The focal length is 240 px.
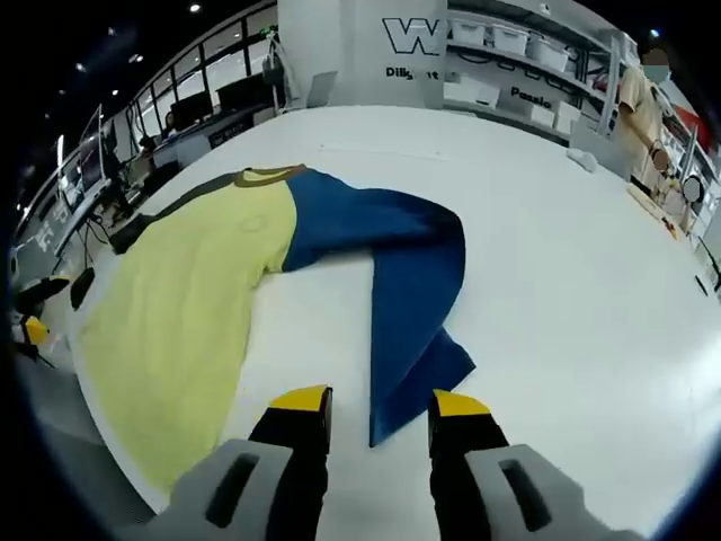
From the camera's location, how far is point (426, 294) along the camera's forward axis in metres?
0.17

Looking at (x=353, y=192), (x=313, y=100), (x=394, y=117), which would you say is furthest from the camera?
(x=313, y=100)

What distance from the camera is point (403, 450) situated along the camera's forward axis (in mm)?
110

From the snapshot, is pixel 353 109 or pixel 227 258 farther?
pixel 353 109

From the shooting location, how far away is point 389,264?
0.19 metres

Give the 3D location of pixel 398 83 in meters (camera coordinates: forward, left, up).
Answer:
(1.763, -0.249, 1.996)

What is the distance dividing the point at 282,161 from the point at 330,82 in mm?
1798

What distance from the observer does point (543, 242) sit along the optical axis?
0.726ft

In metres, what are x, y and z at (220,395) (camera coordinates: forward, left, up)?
(0.125, 0.105, -0.078)

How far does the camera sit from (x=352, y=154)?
372 mm

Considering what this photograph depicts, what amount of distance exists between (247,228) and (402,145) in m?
0.33

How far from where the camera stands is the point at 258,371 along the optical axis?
14.1 centimetres

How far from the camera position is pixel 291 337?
0.519 ft

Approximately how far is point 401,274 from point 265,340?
115mm

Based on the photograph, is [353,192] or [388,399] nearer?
[388,399]

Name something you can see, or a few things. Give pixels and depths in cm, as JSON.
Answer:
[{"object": "blue sleeve", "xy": [411, 287], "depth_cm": 17.3}]

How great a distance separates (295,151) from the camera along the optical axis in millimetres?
409

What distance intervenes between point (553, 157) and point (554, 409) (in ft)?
2.32
